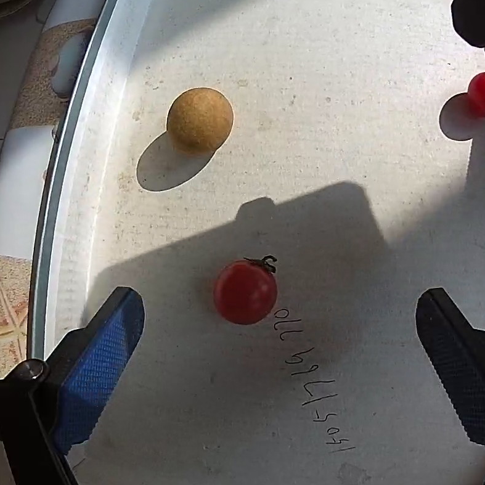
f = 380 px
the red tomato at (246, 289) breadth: 2 centimetres.
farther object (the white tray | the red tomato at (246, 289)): The white tray.
